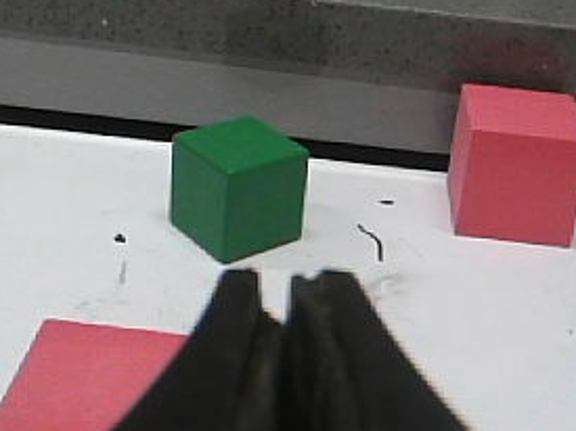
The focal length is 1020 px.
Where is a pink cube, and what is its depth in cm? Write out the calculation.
Position in the image: (522, 145)
Opposite edges: (511, 240), (529, 90)
Apparent span = √((529 − 511)² + (240 − 90)²) = 151 px
Real span ≈ 8.0 cm
Distance = focal length × real span ÷ apparent span = 1020 × 8.0 ÷ 151 = 54.0 cm
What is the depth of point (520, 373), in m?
0.425
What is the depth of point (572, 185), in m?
0.507
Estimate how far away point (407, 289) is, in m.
0.474
